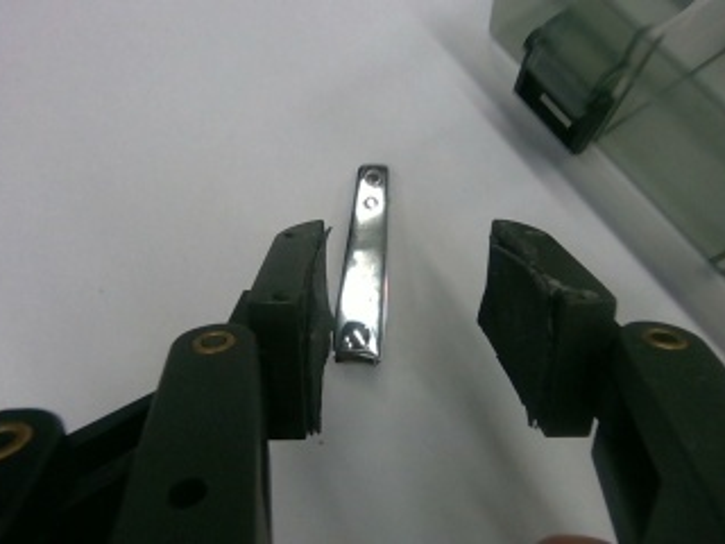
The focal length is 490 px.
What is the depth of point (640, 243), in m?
0.13
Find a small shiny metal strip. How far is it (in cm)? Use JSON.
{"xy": [361, 304], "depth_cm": 12.8}
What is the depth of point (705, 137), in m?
0.10
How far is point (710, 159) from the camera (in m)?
0.10
